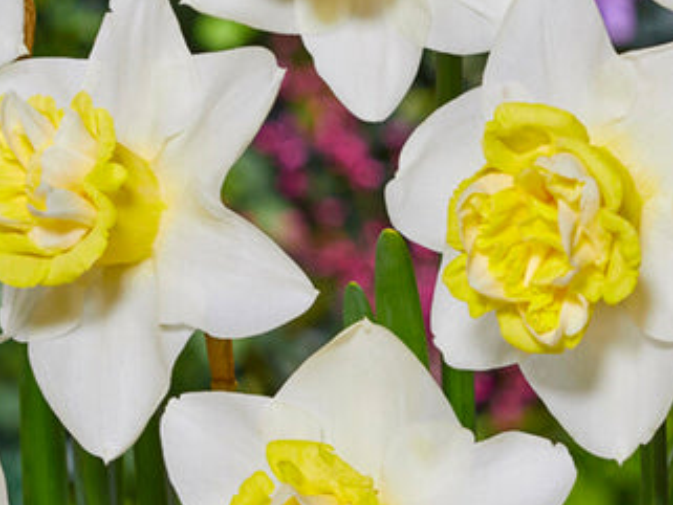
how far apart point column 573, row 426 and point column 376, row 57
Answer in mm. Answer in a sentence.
Point column 573, row 426 and point column 376, row 57 sit about 84 millimeters from each other.
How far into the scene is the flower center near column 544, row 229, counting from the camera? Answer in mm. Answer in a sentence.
The camera sees the flower center near column 544, row 229 at a depth of 469 millimeters.
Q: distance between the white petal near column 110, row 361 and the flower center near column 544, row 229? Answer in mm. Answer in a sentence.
From the white petal near column 110, row 361 to the flower center near column 544, row 229 it is 95 millimeters.
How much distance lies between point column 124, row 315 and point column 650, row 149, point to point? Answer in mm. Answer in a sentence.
From point column 124, row 315 to point column 650, row 149 it is 107 millimeters.
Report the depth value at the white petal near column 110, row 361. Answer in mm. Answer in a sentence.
From the lens, the white petal near column 110, row 361 is about 517 millimeters away.
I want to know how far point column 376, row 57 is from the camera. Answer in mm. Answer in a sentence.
The camera depth at point column 376, row 57 is 519 millimeters.
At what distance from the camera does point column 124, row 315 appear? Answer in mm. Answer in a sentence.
The camera is separated from point column 124, row 315 by 522 millimeters.
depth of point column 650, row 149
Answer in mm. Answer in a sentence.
From the lens, point column 650, row 149 is about 496 millimeters away.
